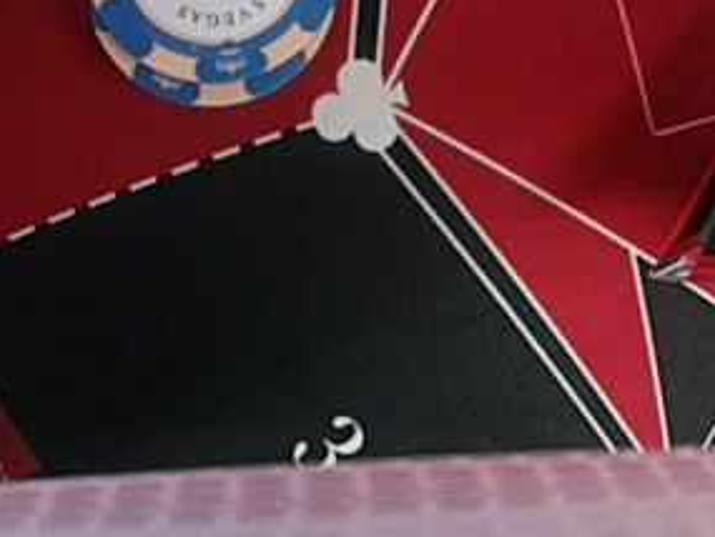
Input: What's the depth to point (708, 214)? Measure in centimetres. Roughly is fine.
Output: 14 centimetres.
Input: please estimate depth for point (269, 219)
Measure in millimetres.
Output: 151 millimetres.
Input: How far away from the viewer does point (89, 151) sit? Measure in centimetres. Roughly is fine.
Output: 14 centimetres.
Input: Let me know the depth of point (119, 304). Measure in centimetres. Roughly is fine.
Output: 15 centimetres.
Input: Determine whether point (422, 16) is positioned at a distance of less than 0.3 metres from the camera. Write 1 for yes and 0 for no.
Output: 1
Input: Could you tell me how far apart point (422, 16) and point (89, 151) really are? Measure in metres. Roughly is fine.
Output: 0.06 metres.
